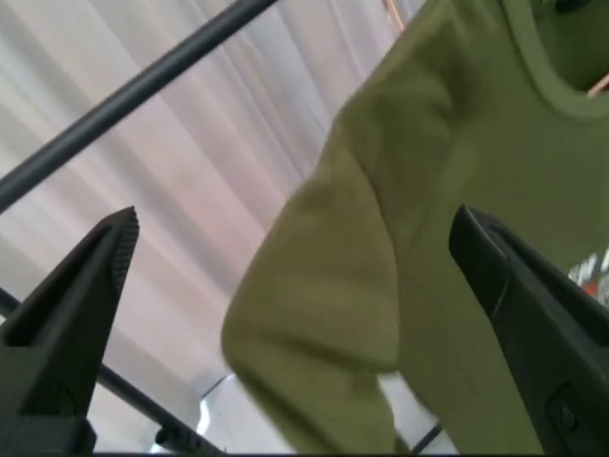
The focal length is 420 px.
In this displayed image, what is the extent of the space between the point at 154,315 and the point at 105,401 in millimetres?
315

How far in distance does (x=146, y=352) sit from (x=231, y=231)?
1.564ft

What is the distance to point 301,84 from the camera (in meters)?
1.210

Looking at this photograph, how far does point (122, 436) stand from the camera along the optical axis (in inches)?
52.31

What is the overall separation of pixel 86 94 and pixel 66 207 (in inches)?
11.22

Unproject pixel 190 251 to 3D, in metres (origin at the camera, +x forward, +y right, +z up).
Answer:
(1.240, -0.347, -0.072)

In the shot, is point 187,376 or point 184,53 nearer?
point 184,53

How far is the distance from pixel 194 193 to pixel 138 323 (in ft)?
1.445

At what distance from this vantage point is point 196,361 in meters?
1.403

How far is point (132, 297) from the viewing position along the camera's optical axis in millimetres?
1182

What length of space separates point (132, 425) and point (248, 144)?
1.019 m

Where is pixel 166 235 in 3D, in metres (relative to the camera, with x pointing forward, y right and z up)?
(1.174, -0.401, -0.021)

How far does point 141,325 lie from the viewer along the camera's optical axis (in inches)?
48.73

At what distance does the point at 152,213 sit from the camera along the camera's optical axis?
1126mm

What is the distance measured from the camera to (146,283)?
47.14 inches

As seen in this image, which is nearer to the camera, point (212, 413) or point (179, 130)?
point (179, 130)

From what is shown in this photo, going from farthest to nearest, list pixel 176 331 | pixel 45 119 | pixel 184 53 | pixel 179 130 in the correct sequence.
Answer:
pixel 176 331, pixel 179 130, pixel 45 119, pixel 184 53

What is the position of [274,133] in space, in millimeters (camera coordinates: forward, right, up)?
(1219, -89, 278)

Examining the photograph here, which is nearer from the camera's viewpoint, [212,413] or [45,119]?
[45,119]

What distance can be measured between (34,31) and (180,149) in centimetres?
42.1

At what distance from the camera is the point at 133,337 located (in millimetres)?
1239

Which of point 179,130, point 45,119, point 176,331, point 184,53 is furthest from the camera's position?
point 176,331

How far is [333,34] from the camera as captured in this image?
1.231 m
